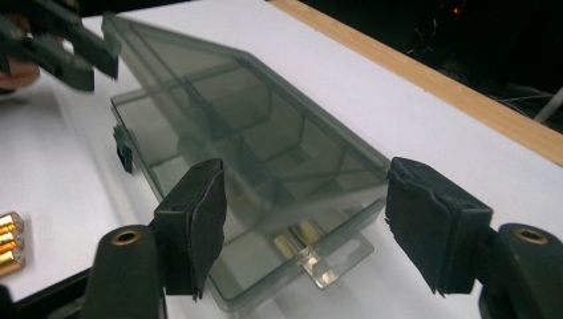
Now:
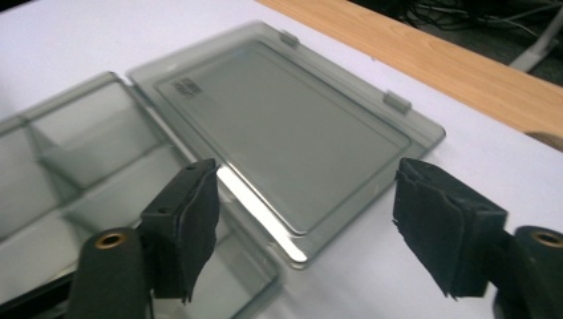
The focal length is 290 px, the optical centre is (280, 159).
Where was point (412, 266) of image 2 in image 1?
hidden
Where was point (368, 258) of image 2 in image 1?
hidden
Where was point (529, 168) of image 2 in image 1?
[542, 177]
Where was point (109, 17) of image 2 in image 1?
[214, 29]
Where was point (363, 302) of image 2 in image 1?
hidden
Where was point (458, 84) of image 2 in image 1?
[486, 120]
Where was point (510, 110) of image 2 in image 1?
[525, 143]
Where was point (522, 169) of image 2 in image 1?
[537, 177]
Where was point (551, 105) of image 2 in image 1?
[555, 145]
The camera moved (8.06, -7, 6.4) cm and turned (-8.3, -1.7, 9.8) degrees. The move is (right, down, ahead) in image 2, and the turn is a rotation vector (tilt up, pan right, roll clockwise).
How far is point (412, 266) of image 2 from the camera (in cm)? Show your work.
Match in image 1: hidden, so can't triangulate
Estimated depth ≈ 16.3 cm
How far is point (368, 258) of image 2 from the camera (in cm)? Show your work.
Match in image 1: hidden, so can't triangulate
Estimated depth ≈ 16.7 cm
